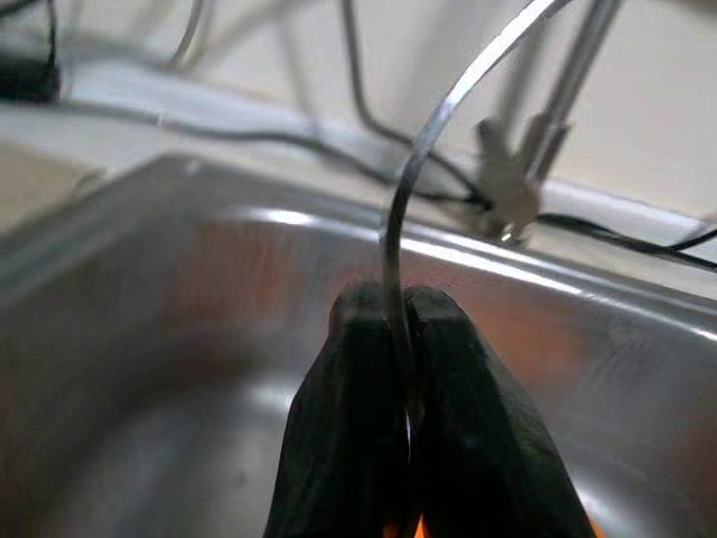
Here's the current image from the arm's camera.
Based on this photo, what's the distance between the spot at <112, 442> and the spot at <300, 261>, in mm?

Estimated: 167 mm.

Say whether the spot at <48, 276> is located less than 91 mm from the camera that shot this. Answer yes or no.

no

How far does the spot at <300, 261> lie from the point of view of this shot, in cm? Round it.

Roughly 32 cm.

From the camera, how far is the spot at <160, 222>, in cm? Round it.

That's 27 cm.

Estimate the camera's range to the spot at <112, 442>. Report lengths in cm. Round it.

About 28 cm from the camera.

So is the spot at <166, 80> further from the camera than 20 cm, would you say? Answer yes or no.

yes

